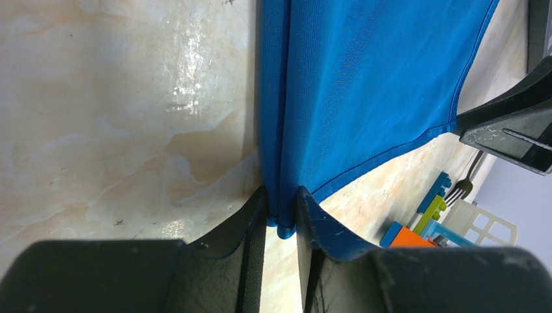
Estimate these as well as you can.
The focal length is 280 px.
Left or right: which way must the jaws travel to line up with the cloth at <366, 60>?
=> right
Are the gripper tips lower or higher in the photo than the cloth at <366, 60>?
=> lower
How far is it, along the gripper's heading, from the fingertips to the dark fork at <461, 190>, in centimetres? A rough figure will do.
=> 18 centimetres
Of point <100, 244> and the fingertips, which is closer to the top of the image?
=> the fingertips
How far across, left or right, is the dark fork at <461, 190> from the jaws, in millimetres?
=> 305 millimetres to the right
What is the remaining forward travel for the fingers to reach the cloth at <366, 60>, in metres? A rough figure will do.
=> 0.06 metres
